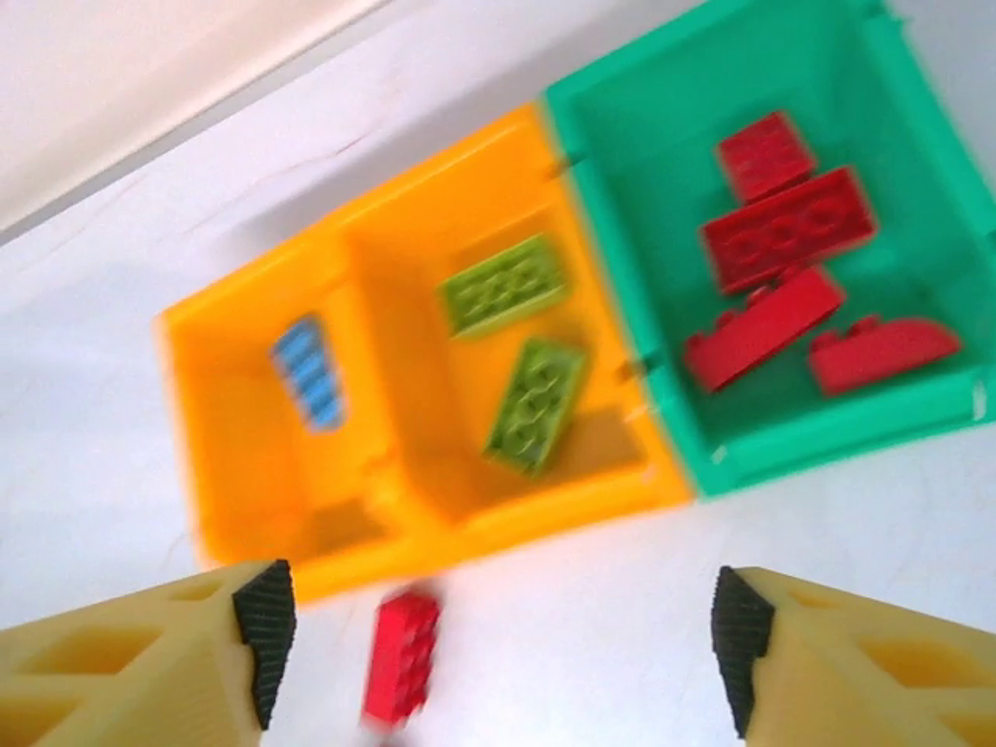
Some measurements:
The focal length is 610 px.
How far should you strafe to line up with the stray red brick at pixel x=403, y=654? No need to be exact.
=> 2 inches left
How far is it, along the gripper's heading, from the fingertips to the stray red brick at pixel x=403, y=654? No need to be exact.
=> 6 inches
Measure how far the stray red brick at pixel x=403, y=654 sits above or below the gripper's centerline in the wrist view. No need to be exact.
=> 8 inches down
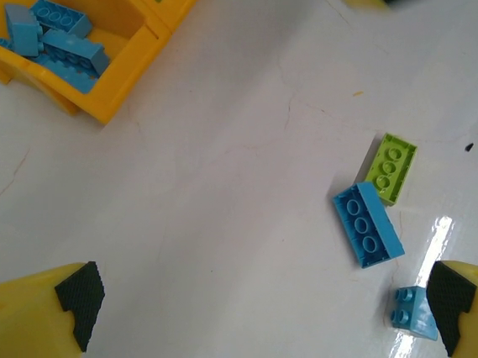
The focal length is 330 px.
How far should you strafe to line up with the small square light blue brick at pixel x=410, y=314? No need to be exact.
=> 4 inches right
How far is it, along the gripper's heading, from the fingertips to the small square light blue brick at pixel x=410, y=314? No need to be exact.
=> 4 inches
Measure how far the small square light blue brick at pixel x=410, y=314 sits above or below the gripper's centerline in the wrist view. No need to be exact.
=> 5 inches down
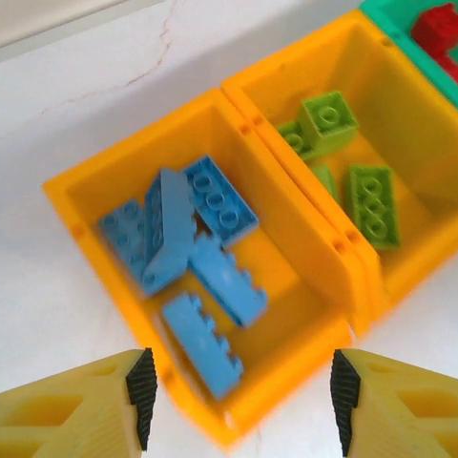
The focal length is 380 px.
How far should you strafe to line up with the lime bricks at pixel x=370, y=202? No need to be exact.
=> 4 inches right
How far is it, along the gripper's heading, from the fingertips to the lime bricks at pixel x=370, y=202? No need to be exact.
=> 8 inches
